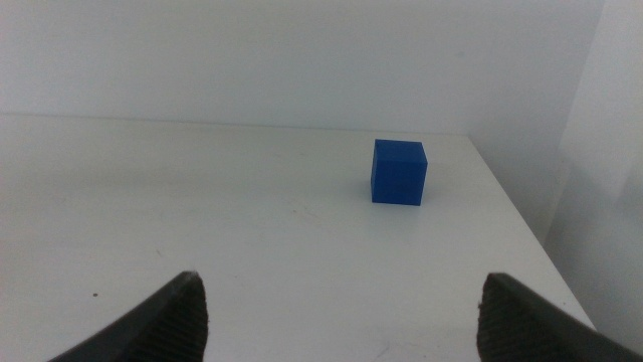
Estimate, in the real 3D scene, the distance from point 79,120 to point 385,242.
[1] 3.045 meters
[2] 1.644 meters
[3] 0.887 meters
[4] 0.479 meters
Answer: 4
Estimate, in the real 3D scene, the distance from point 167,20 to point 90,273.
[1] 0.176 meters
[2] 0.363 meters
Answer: 2
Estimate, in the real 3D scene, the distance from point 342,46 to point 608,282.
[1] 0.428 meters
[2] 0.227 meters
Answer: 1
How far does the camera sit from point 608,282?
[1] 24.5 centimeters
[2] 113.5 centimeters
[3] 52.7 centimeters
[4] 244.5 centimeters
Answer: 3
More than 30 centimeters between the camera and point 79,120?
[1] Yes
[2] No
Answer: 1
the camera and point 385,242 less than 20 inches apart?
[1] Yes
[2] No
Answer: 1
